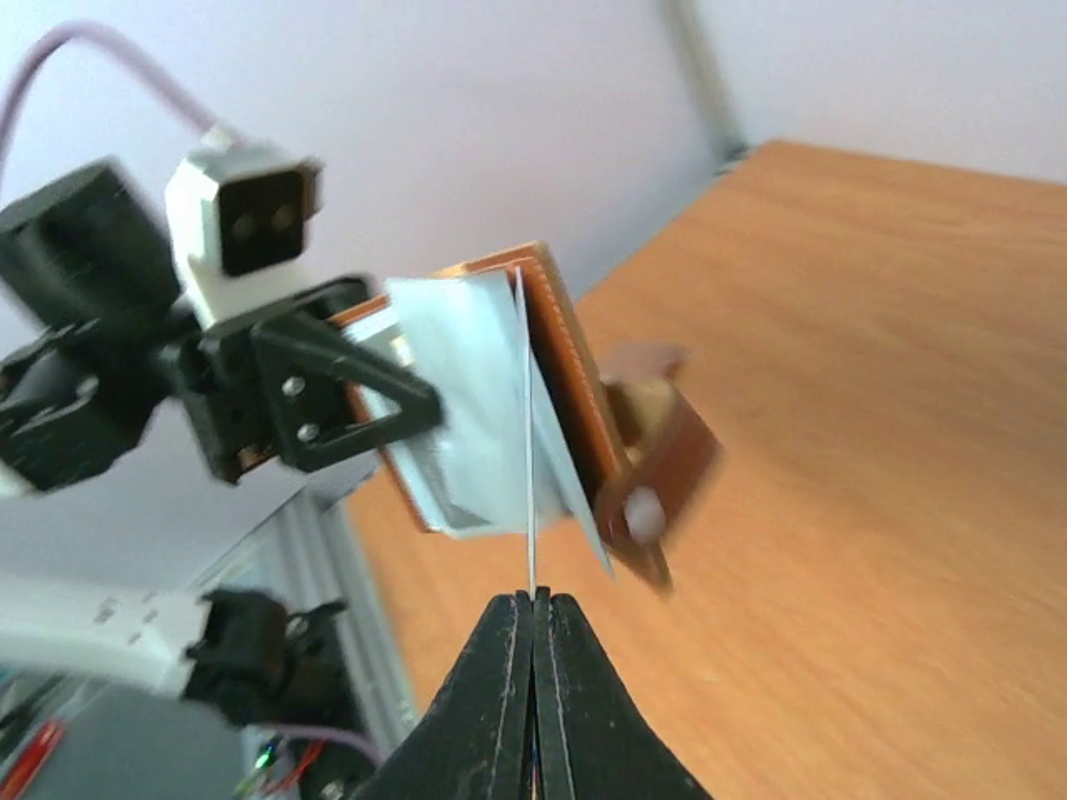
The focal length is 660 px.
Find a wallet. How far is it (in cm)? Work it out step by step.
Pixel: (642, 449)
Endpoints: (515, 248), (683, 513)
Apparent size = sqrt((683 - 515)^2 + (513 - 248)^2) = 314 px
Real size ≈ 10.5 cm
Depth = focal length * real size / apparent size = 660 * 10.5 / 314 = 22.1 cm
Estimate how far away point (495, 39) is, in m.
0.701
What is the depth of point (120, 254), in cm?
28.9
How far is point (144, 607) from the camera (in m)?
0.479
